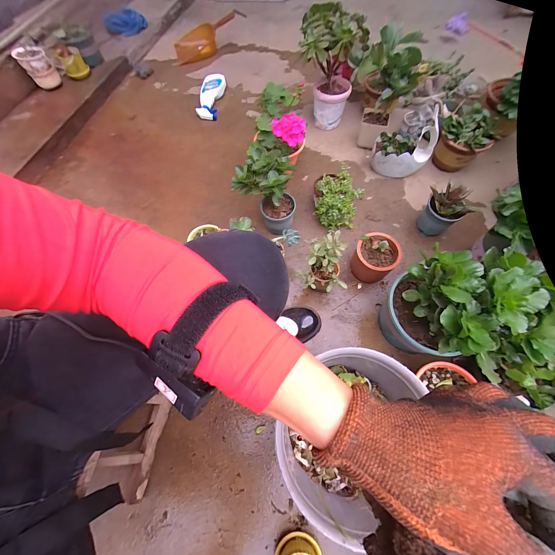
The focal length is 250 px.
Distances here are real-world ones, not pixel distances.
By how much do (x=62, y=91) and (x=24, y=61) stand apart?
137mm

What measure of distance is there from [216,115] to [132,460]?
122.5 centimetres

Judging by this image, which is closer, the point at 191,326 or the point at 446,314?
the point at 191,326

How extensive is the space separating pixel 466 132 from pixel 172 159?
3.538 feet

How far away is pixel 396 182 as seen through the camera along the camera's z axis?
35.92 inches

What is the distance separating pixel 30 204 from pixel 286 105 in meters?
0.756

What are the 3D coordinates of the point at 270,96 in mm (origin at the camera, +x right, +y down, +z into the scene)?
(-21, -530, 729)

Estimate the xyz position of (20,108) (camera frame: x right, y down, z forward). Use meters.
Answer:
(-1.075, -0.708, 1.042)

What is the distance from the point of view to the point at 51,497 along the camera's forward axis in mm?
301

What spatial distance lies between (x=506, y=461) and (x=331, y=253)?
49.1 cm

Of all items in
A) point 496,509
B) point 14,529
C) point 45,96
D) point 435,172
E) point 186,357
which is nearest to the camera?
point 496,509

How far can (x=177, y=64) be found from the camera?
1244mm

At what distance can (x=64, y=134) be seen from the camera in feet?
3.470

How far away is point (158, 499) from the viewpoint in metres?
0.563

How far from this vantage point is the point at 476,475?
0.122 meters

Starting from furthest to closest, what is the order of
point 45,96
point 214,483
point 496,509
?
point 45,96, point 214,483, point 496,509

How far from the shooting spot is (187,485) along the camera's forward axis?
57.1 centimetres

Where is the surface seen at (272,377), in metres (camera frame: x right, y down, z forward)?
(-0.003, 0.062, 0.155)

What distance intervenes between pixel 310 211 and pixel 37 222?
2.569 feet

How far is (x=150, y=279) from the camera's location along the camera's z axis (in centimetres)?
17.8

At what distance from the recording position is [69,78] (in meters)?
1.080

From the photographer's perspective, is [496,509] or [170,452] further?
[170,452]

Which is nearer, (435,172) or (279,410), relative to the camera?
(279,410)
